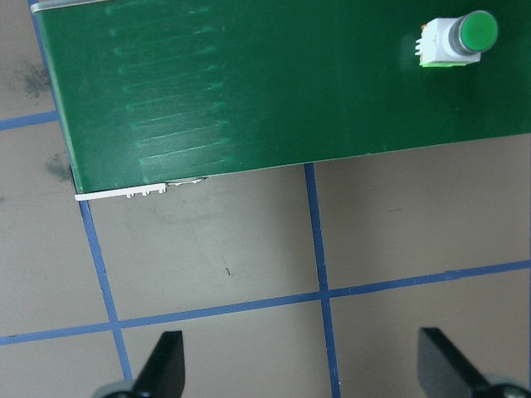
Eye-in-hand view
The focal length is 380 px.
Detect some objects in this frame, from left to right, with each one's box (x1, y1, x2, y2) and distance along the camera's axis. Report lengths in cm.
1. green board: [36, 0, 531, 193]; 31.7 cm
2. green push button: [460, 11, 499, 52]; 27.2 cm

